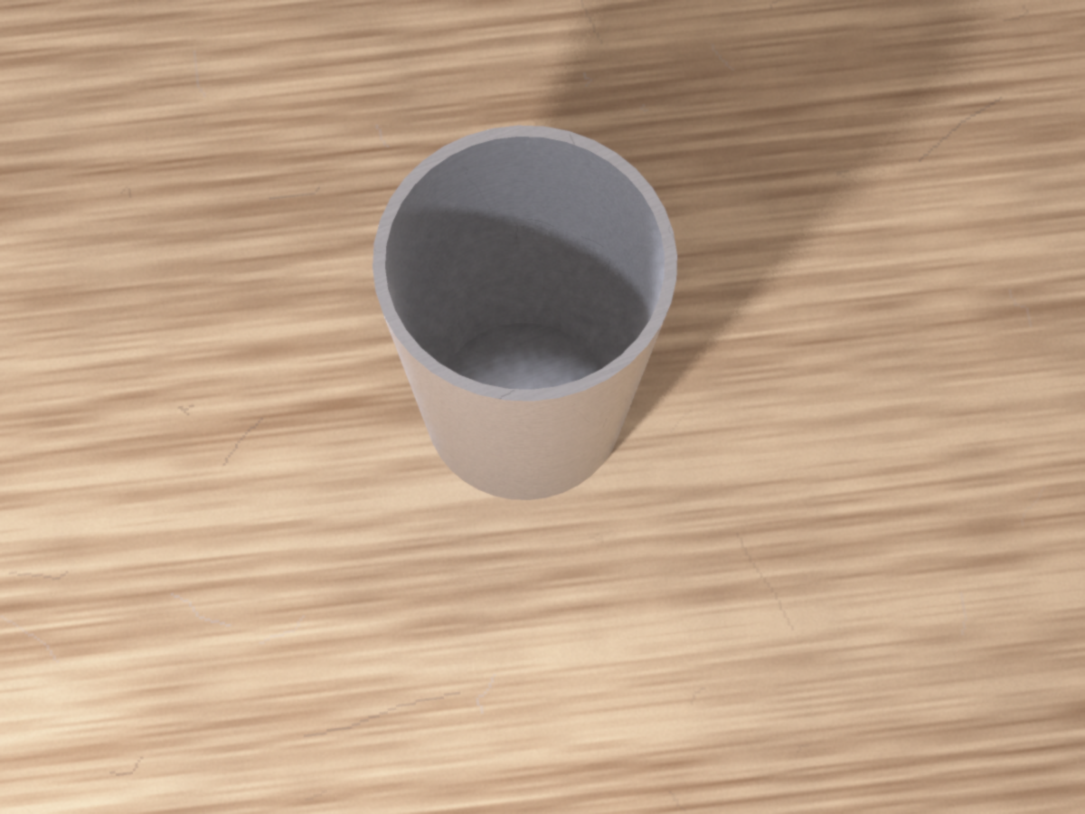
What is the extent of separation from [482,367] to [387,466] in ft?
0.117

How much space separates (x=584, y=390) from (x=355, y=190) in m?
0.144

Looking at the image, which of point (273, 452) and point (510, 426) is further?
point (273, 452)

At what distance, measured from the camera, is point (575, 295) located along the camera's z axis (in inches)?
42.39

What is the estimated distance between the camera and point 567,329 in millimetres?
1093

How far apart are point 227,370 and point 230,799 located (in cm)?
11.7

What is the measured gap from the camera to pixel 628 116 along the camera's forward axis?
1124 millimetres

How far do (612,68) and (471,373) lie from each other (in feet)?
0.323

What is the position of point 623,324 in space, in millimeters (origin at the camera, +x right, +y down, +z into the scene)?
(20, -21, 1062)

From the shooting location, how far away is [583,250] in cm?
105.7

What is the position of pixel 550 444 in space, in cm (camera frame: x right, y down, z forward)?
(0.2, 0.9, 103.2)

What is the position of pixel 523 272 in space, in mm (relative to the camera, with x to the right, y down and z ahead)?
(-5, -34, 1074)

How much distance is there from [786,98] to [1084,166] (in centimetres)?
8.1

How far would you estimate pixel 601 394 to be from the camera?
1007 mm

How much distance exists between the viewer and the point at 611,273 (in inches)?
41.54

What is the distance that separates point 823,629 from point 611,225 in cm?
11.8

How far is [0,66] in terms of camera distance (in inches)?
44.43

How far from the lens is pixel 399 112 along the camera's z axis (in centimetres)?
112.4

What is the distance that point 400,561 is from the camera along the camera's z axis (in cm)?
107.3

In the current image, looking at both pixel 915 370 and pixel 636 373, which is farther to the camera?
pixel 915 370
